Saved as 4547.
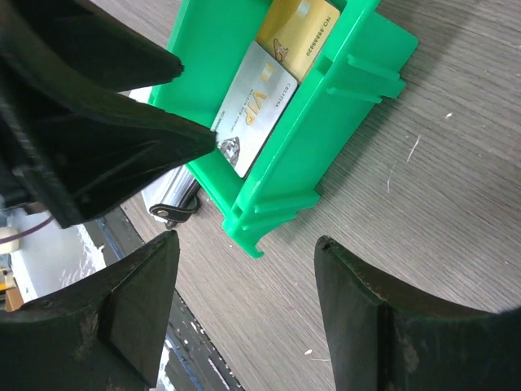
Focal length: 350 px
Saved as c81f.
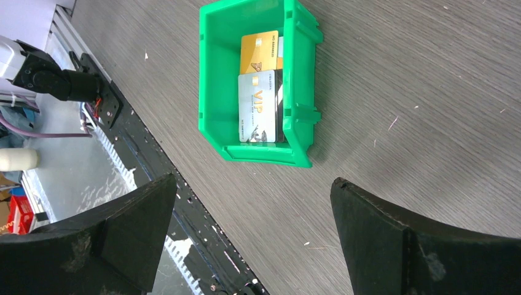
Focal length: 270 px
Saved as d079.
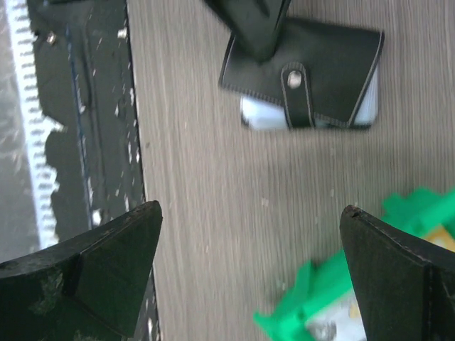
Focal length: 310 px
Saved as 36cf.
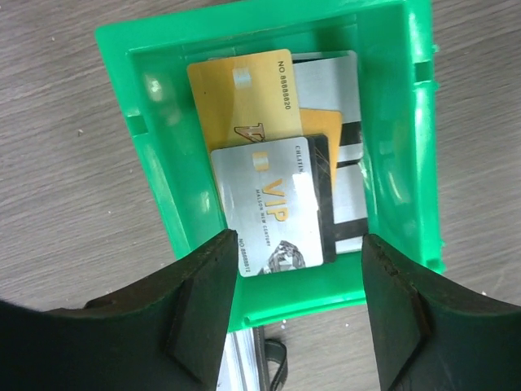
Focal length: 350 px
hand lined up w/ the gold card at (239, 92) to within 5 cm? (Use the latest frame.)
yes
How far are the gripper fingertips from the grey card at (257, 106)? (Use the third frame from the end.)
Looks like 19 cm.
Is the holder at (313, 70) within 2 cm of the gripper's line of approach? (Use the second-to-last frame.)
no
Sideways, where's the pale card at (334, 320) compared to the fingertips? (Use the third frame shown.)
My estimate is 7 cm to the right.
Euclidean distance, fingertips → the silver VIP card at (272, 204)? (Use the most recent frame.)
The fingertips are 6 cm from the silver VIP card at (272, 204).
